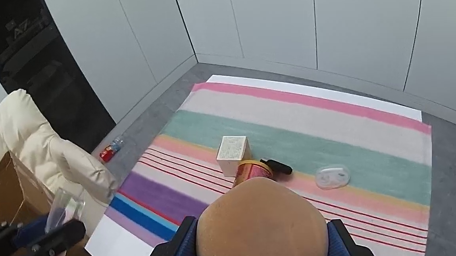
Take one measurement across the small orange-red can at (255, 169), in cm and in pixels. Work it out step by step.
Actual size ≈ 5.1 cm
Endpoints: (236, 174), (269, 167)
Size in the image = sqrt((269 - 236)^2 + (174 - 167)^2) = 34 px
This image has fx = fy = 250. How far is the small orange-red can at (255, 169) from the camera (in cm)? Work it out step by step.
Distance = focal length * actual size / size in the image = 250 * 5.1 / 34 = 37.5 cm
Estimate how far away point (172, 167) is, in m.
0.463
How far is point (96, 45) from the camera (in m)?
0.951
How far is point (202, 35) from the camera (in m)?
1.430
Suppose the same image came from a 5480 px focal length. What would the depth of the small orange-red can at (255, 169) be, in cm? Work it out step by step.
Distance = focal length * actual size / size in the image = 5480 * 5.1 / 34 = 822.0 cm
